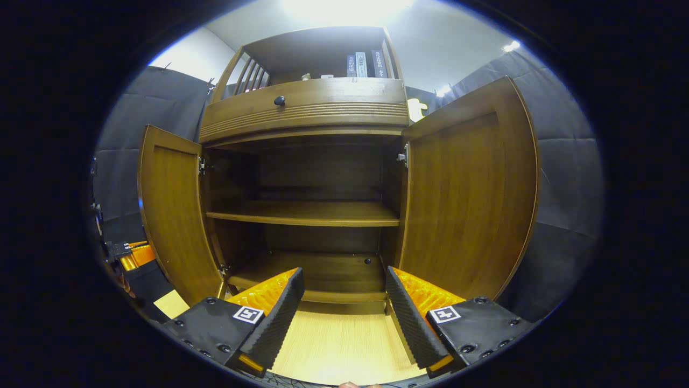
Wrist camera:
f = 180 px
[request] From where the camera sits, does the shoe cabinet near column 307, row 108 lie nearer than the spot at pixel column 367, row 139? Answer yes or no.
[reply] yes
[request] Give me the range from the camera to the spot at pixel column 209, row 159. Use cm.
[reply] 33.3 centimetres
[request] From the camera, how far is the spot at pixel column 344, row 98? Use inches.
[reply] 11.0 inches
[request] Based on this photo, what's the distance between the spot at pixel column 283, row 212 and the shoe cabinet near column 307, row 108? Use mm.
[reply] 263 millimetres
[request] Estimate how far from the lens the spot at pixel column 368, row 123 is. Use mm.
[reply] 283 millimetres
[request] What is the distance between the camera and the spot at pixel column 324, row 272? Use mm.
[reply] 475 millimetres
